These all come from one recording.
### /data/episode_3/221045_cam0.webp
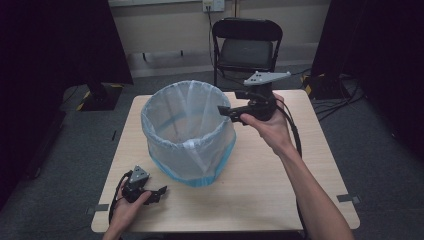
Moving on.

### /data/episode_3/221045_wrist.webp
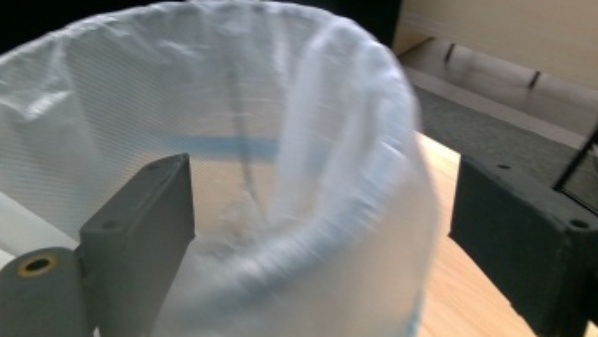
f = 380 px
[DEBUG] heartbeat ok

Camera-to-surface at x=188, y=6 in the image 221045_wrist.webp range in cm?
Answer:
about 24.9 cm
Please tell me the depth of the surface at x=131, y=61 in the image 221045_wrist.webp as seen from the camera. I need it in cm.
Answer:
about 25.8 cm
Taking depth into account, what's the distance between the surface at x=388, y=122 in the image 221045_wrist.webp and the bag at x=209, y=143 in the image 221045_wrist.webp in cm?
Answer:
about 19.2 cm
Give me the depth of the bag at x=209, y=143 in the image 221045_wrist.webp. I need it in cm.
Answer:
about 30.4 cm
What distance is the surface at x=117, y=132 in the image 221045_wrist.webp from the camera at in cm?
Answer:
about 27.0 cm
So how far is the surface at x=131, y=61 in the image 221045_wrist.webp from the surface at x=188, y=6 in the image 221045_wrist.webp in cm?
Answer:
about 5.6 cm
